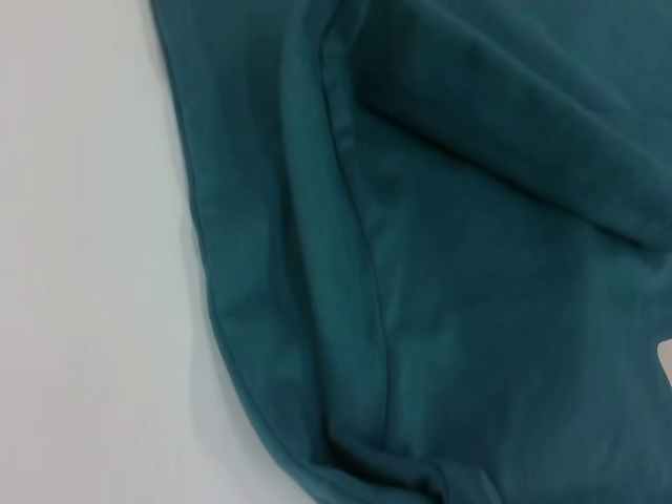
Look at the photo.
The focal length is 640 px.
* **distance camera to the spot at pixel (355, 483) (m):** 0.193
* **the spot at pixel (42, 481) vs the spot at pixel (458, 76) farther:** spot at pixel (458, 76)
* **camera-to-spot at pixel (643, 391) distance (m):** 0.253
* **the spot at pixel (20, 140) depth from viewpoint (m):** 0.203
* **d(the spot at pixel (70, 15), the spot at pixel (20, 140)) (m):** 0.053
